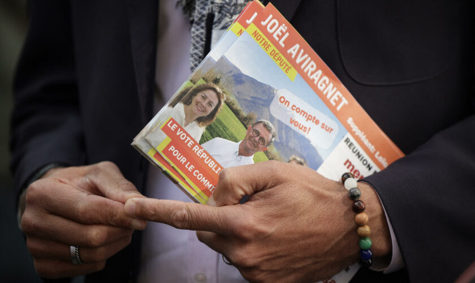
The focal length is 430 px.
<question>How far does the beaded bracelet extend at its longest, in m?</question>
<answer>0.072 m</answer>
